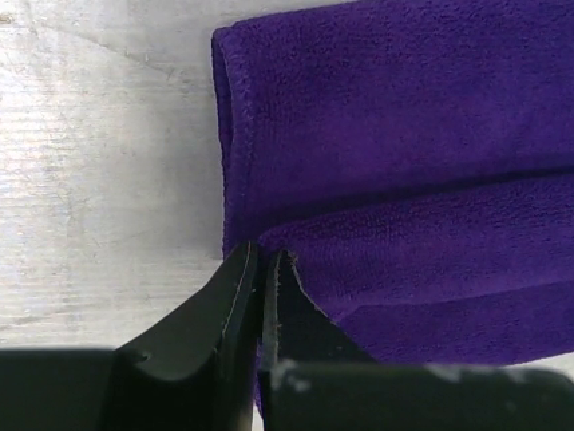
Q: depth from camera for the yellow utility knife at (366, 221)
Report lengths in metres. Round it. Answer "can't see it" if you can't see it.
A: can't see it
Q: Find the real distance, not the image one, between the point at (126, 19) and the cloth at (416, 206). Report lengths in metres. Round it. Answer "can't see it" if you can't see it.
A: 0.10
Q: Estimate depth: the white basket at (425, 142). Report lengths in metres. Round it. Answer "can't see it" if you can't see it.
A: can't see it
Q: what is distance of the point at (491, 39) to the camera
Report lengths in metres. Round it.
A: 0.16
